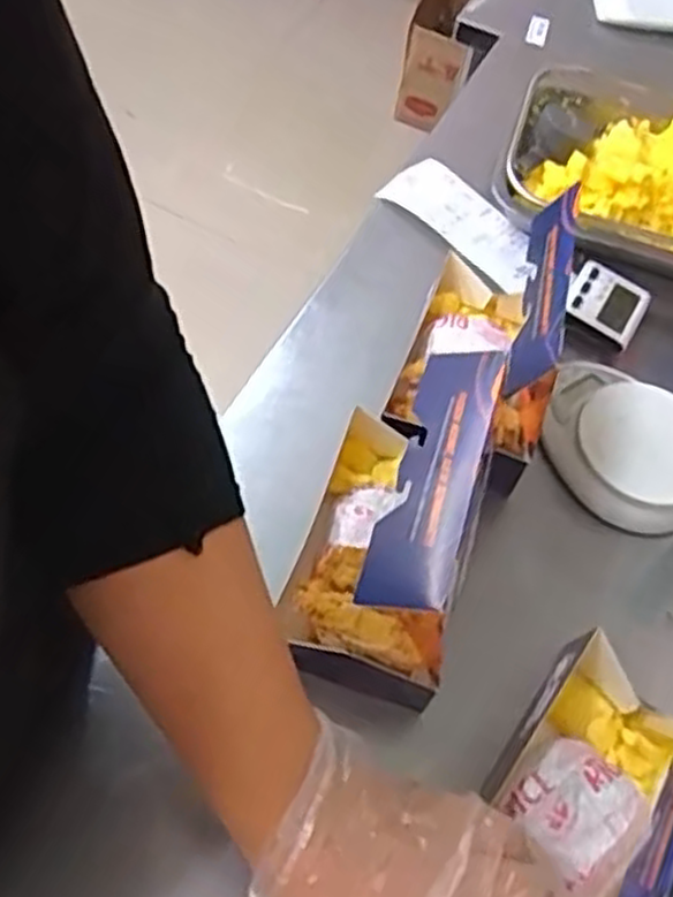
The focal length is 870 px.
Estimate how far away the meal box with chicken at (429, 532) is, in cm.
54.4
